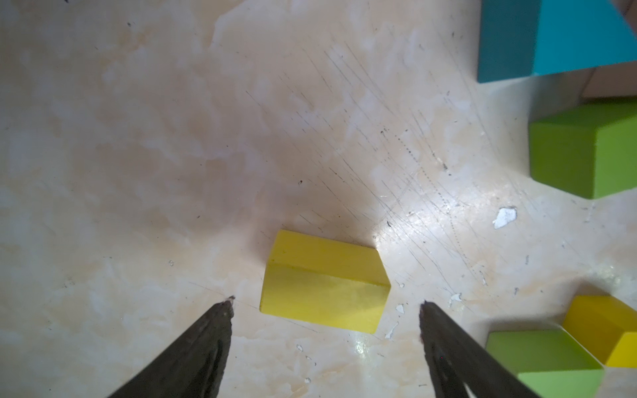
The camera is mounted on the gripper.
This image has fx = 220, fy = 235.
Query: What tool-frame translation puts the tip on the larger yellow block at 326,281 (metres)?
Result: 0.002m to the right; 0.007m up; 0.011m forward
